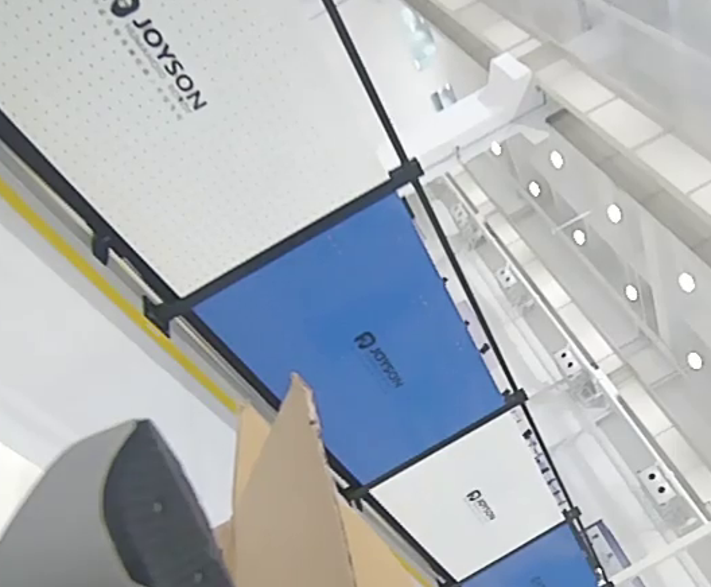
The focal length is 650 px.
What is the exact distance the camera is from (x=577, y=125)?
8340mm

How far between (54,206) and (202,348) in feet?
2.512

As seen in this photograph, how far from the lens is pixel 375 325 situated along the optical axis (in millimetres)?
2967

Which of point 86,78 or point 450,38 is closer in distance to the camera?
point 86,78

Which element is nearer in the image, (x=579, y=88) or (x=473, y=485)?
(x=473, y=485)

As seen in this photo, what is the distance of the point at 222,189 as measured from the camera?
2552 mm

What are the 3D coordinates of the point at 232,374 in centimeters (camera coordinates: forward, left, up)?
(307.2, 55.4, -37.3)

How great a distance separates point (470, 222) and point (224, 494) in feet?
22.414

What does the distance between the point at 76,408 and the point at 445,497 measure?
230.3 centimetres

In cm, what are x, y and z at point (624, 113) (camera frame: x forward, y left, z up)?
(768.8, -314.1, 214.6)

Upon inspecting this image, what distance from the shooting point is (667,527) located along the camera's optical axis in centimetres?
644.9

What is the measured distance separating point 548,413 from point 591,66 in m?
4.156

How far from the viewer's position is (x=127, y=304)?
2601 millimetres

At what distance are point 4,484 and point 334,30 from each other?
84.16 inches

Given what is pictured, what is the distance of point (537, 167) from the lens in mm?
8939

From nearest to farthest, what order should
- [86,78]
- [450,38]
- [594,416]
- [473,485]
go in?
[86,78] → [473,485] → [594,416] → [450,38]

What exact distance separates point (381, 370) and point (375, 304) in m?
0.370

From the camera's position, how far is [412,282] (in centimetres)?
288.5

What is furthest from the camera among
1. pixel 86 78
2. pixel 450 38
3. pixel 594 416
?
pixel 450 38

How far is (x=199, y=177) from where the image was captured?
2516mm

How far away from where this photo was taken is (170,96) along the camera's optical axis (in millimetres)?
2368

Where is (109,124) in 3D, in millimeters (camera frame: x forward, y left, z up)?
(2386, 771, 522)
